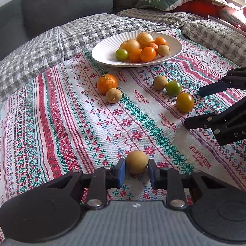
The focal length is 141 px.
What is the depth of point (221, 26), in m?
0.35
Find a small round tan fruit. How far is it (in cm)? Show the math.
Location: (136, 164)
Edge pixels: (135, 150), (139, 174)
Span in the image = √((139 − 135)² + (174 − 150)²) = 24 px
True span ≈ 2.6 cm
Depth = focal length × true span ÷ span in the image = 141 × 2.6 ÷ 24 = 15.3 cm
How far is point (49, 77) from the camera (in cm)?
29.8
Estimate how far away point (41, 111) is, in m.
0.23
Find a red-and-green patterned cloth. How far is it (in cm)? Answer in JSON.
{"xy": [65, 117], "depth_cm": 21.4}
